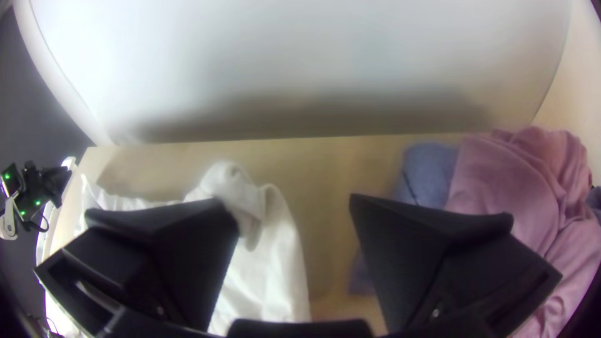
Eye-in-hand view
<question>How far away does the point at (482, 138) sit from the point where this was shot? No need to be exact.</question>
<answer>12 centimetres</answer>
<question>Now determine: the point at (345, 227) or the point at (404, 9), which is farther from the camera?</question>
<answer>The point at (404, 9)</answer>
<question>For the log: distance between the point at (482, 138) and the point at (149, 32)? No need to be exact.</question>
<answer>56 centimetres</answer>
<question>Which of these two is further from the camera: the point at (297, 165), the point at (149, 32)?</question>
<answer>The point at (149, 32)</answer>
